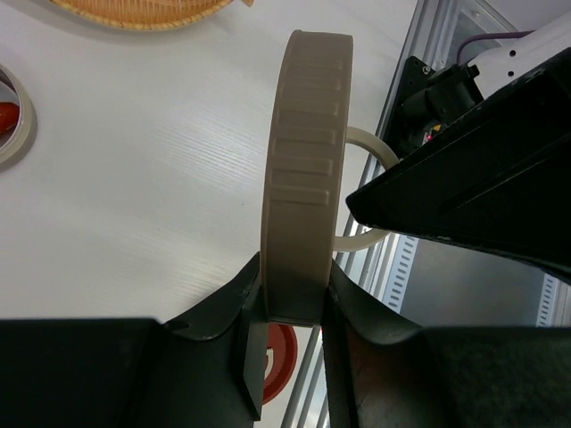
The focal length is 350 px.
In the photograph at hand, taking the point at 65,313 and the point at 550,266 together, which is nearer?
the point at 550,266

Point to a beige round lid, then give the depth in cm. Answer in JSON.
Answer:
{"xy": [308, 160], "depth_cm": 9.1}

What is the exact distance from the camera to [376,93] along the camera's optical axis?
55.4 cm

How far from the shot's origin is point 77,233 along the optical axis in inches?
14.58

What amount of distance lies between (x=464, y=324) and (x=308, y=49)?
0.622 m

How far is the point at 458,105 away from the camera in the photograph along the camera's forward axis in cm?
45.2

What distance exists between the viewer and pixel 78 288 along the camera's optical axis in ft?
1.207

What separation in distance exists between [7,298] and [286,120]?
1.280ft

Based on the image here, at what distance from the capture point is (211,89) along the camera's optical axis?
44.2 cm

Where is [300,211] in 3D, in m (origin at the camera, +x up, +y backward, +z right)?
(0.001, -0.092, 0.003)

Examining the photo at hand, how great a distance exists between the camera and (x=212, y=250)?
431 millimetres

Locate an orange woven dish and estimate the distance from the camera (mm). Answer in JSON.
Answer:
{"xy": [144, 13], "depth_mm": 401}

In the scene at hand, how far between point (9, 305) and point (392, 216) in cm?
39.0

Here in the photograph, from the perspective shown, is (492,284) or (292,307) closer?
(292,307)

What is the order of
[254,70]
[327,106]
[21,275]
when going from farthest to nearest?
[254,70]
[21,275]
[327,106]

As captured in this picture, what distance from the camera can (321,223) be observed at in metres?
0.093

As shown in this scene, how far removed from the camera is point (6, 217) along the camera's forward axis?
34.6 centimetres

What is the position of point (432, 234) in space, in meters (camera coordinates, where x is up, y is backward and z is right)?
(-0.007, -0.129, 0.053)

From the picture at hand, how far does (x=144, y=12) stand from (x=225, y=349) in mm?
458
